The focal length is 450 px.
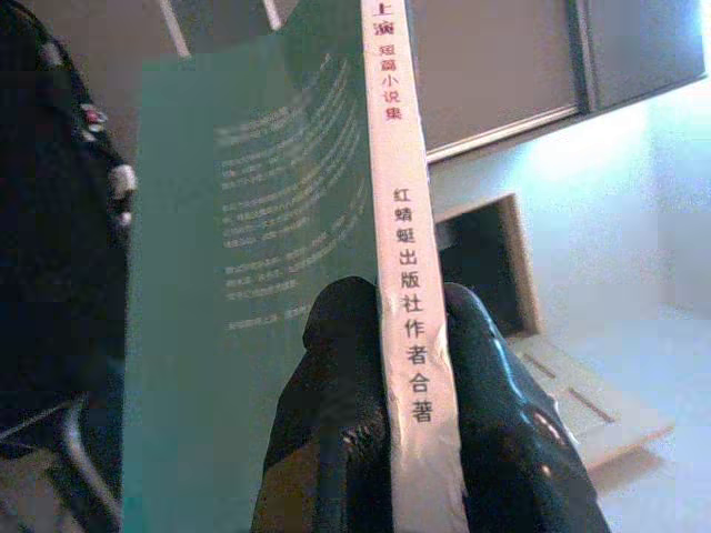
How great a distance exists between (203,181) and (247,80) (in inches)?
1.81

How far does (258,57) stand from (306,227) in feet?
0.281

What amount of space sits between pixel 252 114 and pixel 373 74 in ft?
0.333

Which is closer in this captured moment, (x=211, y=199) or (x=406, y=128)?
(x=406, y=128)

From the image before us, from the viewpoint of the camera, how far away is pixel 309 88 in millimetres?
156

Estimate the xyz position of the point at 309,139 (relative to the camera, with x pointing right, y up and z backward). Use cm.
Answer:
(-1.6, 4.3, -15.3)

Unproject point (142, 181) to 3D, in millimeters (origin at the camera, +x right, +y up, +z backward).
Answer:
(-83, 33, -175)

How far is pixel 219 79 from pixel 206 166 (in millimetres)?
40

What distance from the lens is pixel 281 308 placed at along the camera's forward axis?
139 mm

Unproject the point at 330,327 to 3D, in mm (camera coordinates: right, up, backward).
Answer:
(-4, -9, -71)

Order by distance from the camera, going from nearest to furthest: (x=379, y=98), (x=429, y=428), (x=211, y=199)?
(x=429, y=428)
(x=379, y=98)
(x=211, y=199)

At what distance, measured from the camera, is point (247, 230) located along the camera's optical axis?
0.155 meters

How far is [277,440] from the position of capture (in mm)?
61

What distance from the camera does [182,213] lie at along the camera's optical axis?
0.538 ft

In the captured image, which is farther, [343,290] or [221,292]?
[221,292]

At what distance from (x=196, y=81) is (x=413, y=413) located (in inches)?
6.77

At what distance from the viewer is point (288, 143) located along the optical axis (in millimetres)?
160

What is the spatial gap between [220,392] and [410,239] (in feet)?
0.299

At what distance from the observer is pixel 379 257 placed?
0.070 m

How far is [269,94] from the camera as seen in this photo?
0.564 feet

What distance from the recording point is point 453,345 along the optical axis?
0.220ft

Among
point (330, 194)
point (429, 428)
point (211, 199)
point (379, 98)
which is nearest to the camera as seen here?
point (429, 428)
